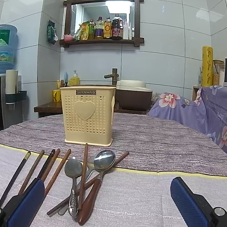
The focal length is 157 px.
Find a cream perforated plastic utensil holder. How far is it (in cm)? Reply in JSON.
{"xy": [87, 117], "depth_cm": 40.1}
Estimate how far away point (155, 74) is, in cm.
129.7
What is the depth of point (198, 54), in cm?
115.9
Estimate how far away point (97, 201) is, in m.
0.222
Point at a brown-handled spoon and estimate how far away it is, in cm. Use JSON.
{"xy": [103, 161], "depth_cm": 29.6}
